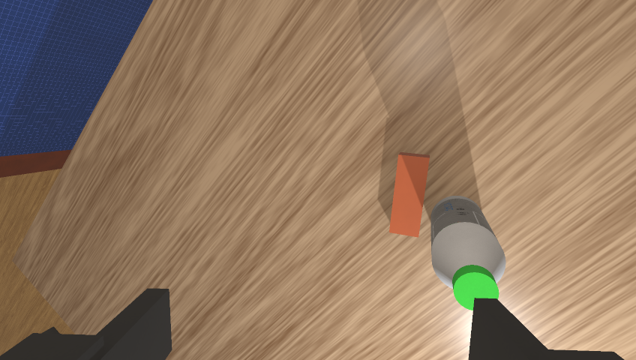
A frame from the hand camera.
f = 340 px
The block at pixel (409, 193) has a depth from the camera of 15.6 inches.
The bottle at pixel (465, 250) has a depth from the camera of 10.7 inches.
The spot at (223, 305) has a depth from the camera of 21.6 inches.
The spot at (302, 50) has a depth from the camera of 17.1 inches.
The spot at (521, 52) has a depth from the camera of 14.3 inches.
